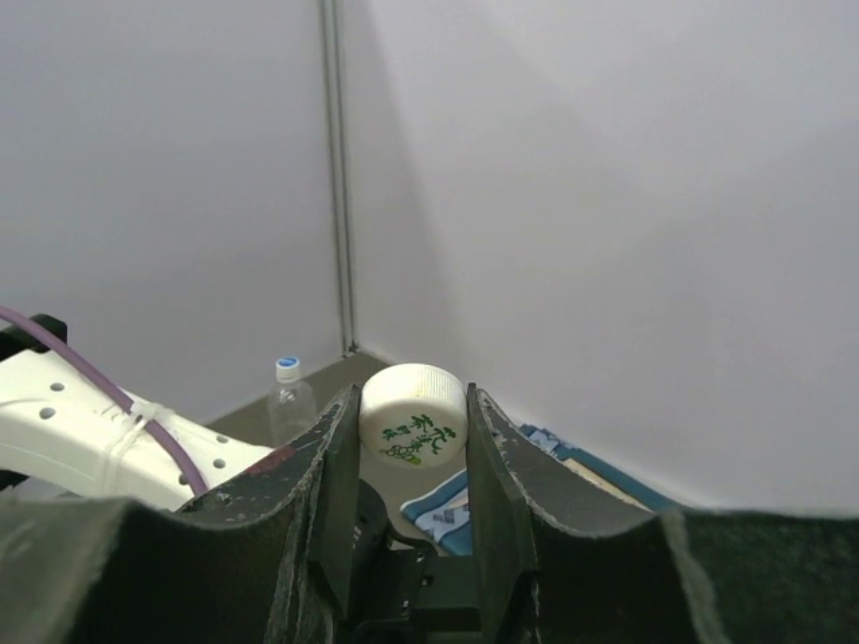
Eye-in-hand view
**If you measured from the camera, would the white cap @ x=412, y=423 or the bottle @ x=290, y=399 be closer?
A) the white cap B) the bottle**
A

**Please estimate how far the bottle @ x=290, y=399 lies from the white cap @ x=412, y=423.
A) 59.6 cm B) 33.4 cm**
A

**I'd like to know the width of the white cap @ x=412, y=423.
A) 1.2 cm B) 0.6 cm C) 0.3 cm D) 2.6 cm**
D

